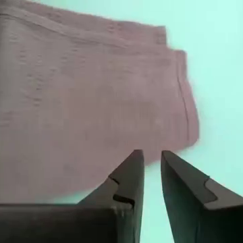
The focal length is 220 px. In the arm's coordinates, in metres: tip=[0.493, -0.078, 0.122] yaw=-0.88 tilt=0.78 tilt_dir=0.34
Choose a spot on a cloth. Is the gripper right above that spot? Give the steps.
Cloth: pixel (82, 88)
Where the gripper would land: (104, 180)
Error right in the picture ≈ -0.028 m
Error up in the picture ≈ 0.088 m
Picture right, in the arm's axes = (cos(yaw), sin(yaw)) = (cos(-0.88), sin(-0.88)) = (0.637, -0.771)
Picture up, in the arm's axes = (-sin(yaw), cos(yaw)) = (0.771, 0.637)
Move = error right × picture right + error up × picture up = -0.028 × (0.637, -0.771) + 0.088 × (0.771, 0.637) = (0.050, 0.078) m
New position = tip + move = (0.493, -0.078) + (0.050, 0.078) = (0.543, 0.000) m
Length of the move = √(0.050² + 0.078²) = 0.093 m
Lined up (within 0.02 m)? 0.093 ≥ 0.02, so no
